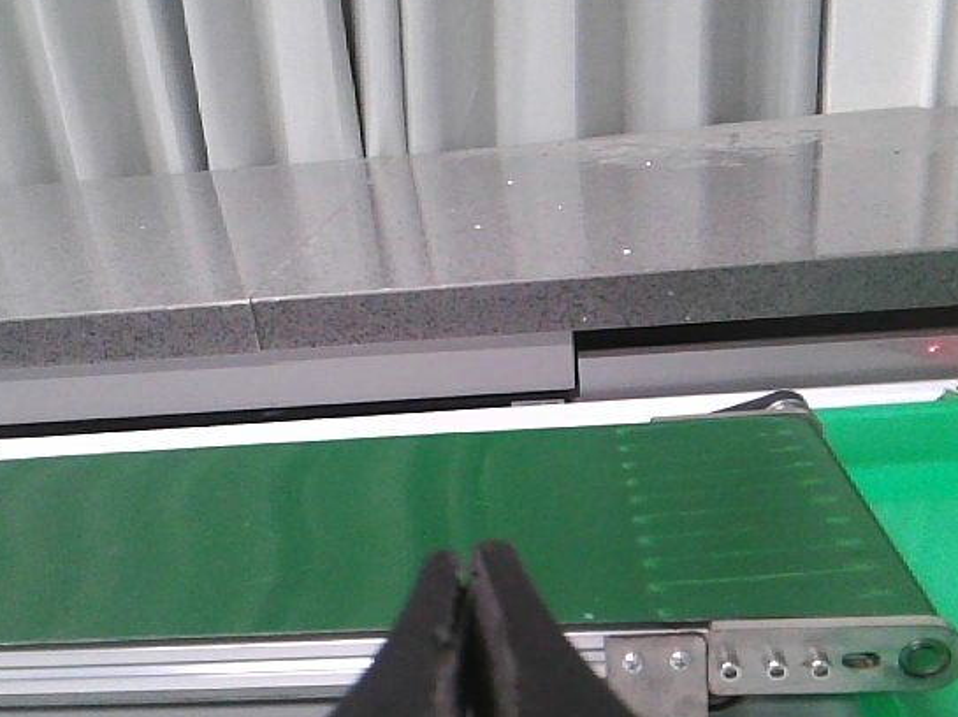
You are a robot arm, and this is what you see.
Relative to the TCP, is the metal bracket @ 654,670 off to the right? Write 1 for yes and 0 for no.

1

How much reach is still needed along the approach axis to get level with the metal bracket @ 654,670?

roughly 0.145 meters

